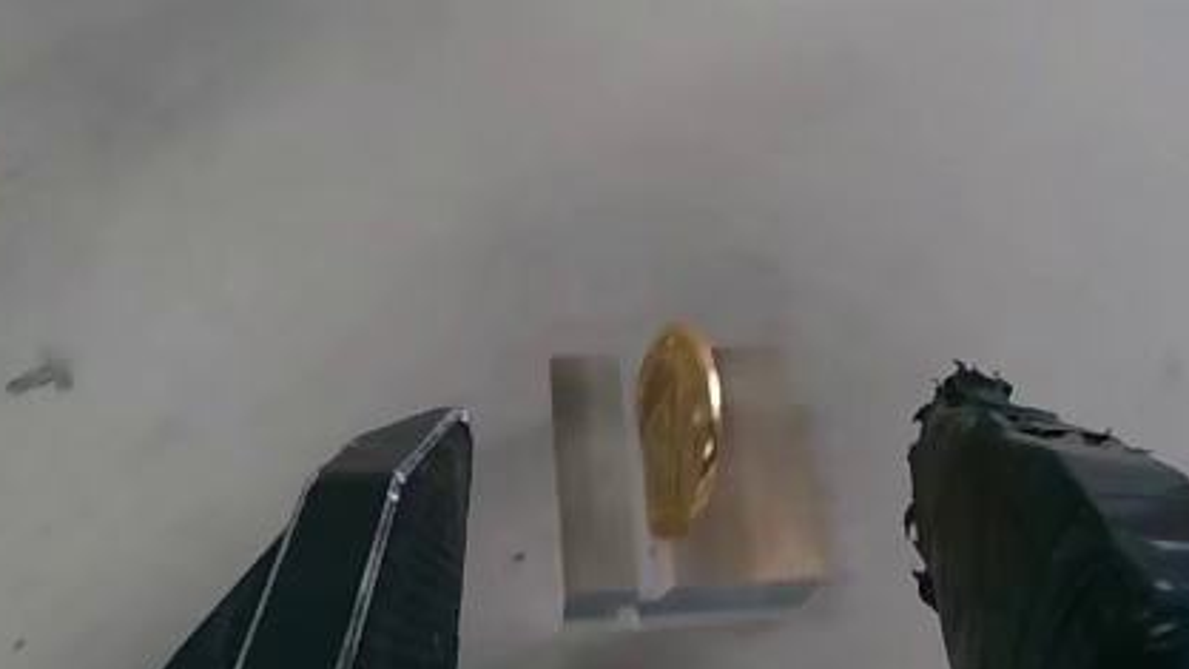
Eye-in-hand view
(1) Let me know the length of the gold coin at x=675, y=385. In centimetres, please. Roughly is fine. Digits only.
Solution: 2
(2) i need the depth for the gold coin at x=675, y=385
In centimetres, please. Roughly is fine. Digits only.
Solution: 12
